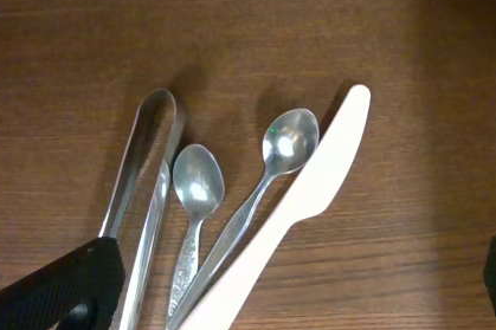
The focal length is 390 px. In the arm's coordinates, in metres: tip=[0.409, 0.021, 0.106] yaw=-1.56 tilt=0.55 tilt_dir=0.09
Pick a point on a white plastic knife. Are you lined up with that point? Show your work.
White plastic knife: pixel (314, 188)
Where the gripper would land: (313, 203)
Offset right in the picture ≈ 0.000 m
Offset up in the picture ≈ 0.008 m
Picture right, in the arm's axes = (cos(yaw), sin(yaw)) = (cos(-1.56), sin(-1.56)) = (0.011, -1.000)
Picture up, in the arm's axes = (-sin(yaw), cos(yaw)) = (1.000, 0.011)
Move = offset right × picture right + offset up × picture up = 0.000 × (0.011, -1.000) + 0.008 × (1.000, 0.011) = (0.008, 0.000) m
Goal = tip + move = (0.409, 0.021) + (0.008, 0.000) = (0.417, 0.021) m
Length of the move = √(0.008² + 0.000²) = 0.008 m
Lined up (within 0.02 m)? 0.008 < 0.02, so yes
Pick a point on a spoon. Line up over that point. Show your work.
Spoon: pixel (199, 180)
Where the gripper would land: (313, 203)
Offset right in the picture ≈ -0.058 m
Offset up in the picture ≈ 0.013 m
Picture right, in the arm's axes = (cos(yaw), sin(yaw)) = (cos(-1.56), sin(-1.56)) = (0.011, -1.000)
Picture up, in the arm's axes = (-sin(yaw), cos(yaw)) = (1.000, 0.011)
Move = offset right × picture right + offset up × picture up = -0.058 × (0.011, -1.000) + 0.013 × (1.000, 0.011) = (0.012, 0.058) m
Goal = tip + move = (0.409, 0.021) + (0.012, 0.058) = (0.421, 0.079) m
Length of the move = √(0.012² + 0.058²) = 0.059 m
Lined up before moving (within 0.02 m)? 0.059 ≥ 0.02, so no
